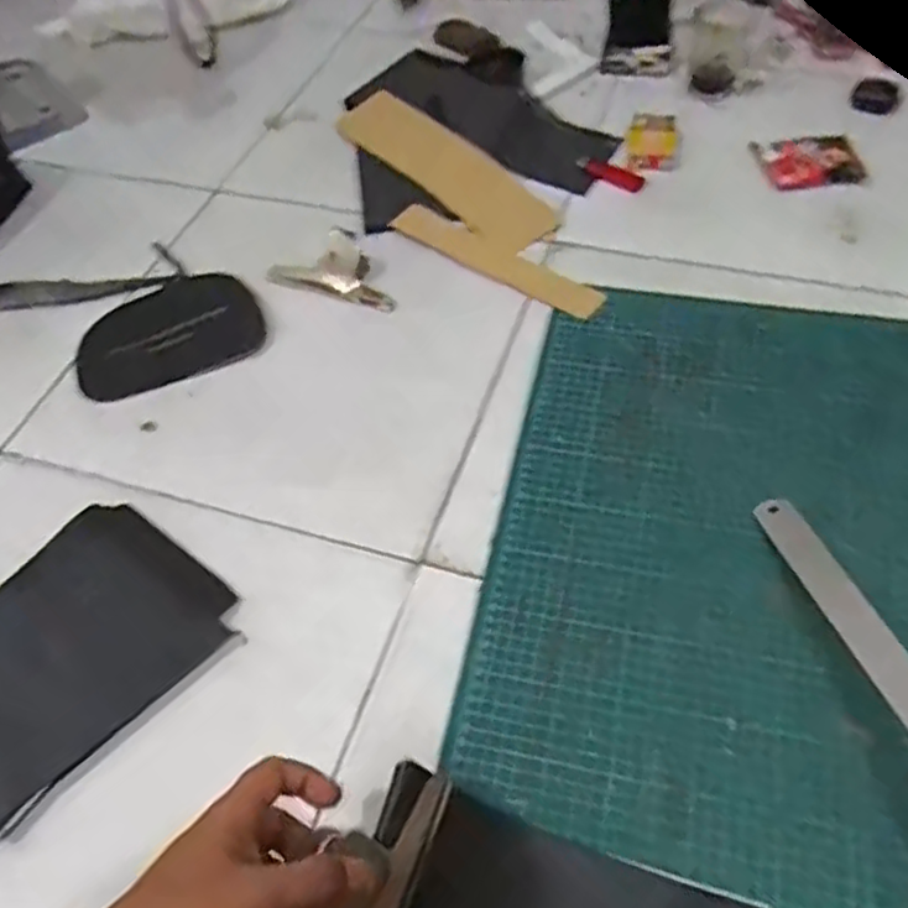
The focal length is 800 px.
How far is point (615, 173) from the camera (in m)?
0.90
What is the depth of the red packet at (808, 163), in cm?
88.0
